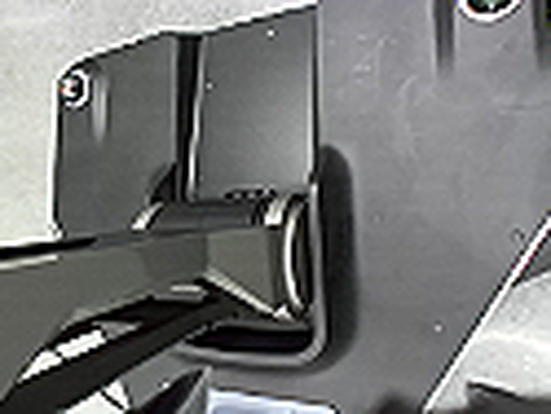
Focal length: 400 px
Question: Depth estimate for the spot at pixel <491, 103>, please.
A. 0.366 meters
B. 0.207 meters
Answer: A. 0.366 meters

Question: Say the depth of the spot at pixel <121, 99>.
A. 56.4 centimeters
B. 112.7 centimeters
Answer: A. 56.4 centimeters

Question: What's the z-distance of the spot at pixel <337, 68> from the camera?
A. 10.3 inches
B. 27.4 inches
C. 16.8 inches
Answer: C. 16.8 inches

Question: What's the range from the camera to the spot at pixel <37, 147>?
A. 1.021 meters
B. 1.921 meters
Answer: A. 1.021 meters

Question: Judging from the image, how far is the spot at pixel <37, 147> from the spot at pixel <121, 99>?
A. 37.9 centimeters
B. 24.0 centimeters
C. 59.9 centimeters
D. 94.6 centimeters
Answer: C. 59.9 centimeters

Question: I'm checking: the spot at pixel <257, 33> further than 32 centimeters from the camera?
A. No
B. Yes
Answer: B. Yes

